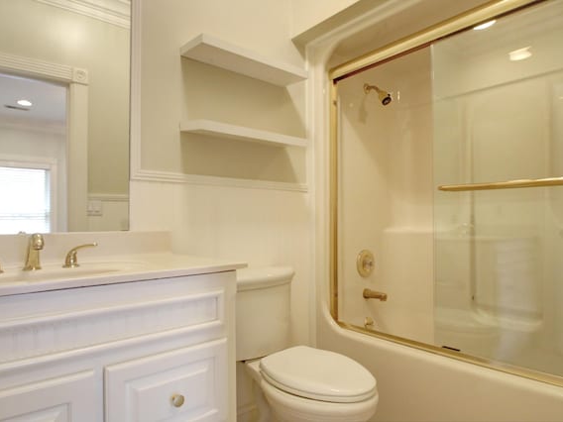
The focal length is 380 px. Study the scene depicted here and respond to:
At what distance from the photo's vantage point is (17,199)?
1241 mm

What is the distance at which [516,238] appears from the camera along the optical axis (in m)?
1.90

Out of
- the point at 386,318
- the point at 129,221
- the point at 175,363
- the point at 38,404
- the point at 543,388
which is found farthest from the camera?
the point at 386,318

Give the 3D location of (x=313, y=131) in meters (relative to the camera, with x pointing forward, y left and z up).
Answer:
(2.08, -0.18, 0.44)

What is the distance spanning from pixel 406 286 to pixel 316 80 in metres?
1.30

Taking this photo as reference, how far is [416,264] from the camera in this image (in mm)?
2234

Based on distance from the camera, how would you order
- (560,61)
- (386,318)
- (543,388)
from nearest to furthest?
(543,388), (560,61), (386,318)

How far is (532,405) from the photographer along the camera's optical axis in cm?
121

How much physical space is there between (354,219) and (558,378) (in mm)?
1201

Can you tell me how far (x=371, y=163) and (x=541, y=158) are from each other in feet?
2.86

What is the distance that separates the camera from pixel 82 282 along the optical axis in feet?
2.77

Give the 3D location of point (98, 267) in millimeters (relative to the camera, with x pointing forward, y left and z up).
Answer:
(1207, 579, -181)

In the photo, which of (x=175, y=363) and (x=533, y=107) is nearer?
(x=175, y=363)

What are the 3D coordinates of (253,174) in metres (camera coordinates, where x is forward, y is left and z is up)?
(1.85, 0.14, 0.18)

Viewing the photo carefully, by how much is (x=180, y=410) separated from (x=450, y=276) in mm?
1583

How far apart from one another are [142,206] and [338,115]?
118cm

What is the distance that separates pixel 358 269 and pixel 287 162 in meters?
0.75

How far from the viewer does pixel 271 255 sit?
1.90m

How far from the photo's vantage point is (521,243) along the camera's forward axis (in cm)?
188

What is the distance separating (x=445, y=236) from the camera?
2062 millimetres

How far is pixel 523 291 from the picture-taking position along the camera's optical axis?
6.12 feet

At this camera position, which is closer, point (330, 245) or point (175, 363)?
point (175, 363)

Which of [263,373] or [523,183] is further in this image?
[523,183]
